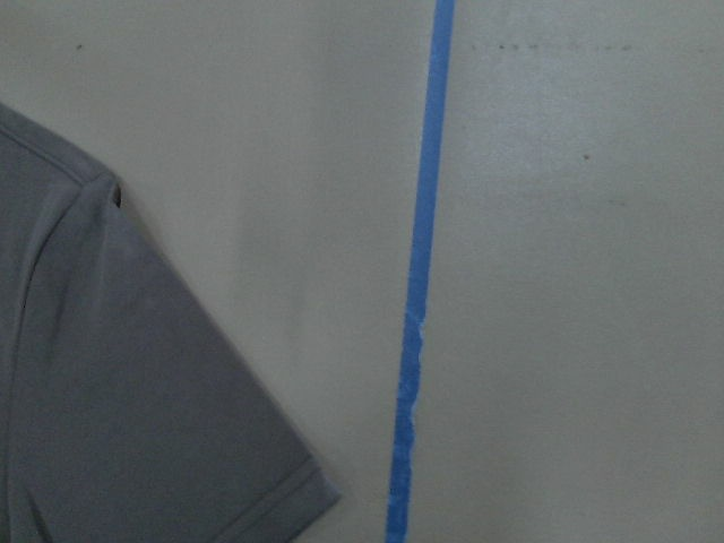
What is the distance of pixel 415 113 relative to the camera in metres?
0.275

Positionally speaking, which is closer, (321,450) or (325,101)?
(321,450)

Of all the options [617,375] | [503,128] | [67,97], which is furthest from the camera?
[67,97]

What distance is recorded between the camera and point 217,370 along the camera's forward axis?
0.881 ft

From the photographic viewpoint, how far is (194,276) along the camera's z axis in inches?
10.99

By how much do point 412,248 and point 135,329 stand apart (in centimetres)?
15.3

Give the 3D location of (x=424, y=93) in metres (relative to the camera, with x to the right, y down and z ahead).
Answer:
(0.032, -0.093, 0.276)

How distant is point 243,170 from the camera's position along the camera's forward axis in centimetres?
28.5

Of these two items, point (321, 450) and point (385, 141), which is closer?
point (321, 450)

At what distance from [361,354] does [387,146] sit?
0.109 meters

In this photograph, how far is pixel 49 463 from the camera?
0.894 ft

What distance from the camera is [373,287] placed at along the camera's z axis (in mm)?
263

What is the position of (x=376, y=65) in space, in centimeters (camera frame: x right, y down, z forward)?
(0.7, -11.1, 28.2)

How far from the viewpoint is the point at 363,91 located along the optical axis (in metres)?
0.282

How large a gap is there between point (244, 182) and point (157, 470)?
15.5cm

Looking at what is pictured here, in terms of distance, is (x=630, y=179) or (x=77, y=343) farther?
(x=77, y=343)

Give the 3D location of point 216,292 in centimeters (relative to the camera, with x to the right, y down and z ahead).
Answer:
(-7.7, 1.2, 27.6)

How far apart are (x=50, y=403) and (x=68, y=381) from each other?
15 mm

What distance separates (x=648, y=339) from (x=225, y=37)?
274 millimetres

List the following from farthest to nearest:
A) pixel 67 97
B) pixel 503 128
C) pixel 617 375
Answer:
pixel 67 97
pixel 503 128
pixel 617 375

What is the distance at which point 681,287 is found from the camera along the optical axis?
241mm

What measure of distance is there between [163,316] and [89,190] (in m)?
0.087

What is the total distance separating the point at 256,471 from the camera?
0.257 m
